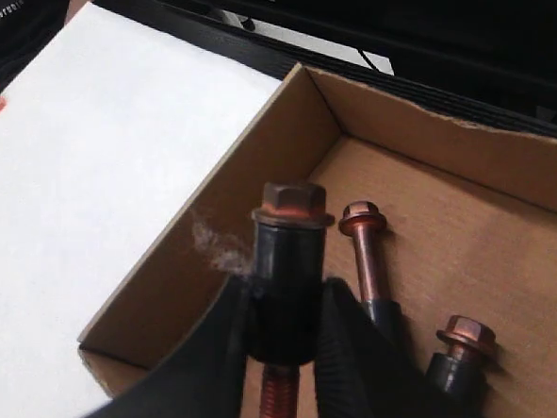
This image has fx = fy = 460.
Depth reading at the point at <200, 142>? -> Approximately 28.2 cm.
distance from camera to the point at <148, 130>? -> Looks like 31.2 cm.
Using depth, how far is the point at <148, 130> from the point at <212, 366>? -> roughly 25.9 cm
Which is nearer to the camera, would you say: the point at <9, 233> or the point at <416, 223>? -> The point at <416, 223> is the nearer one.
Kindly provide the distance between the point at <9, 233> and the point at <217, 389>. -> My estimate is 30.8 cm.
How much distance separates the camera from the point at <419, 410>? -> Estimated at 6.8 cm.
